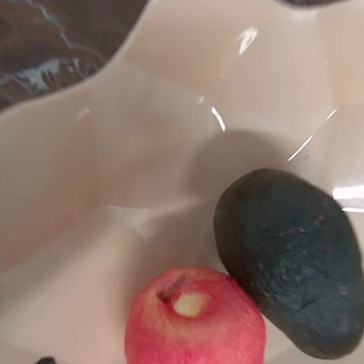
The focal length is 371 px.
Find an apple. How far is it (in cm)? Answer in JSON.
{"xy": [194, 349], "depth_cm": 13.0}
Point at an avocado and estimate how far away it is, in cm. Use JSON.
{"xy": [291, 263], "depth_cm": 14.5}
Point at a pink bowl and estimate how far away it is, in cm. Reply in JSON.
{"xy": [205, 68], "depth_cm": 16.5}
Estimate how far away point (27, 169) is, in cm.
12.6
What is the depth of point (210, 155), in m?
0.187
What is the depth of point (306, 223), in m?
0.150
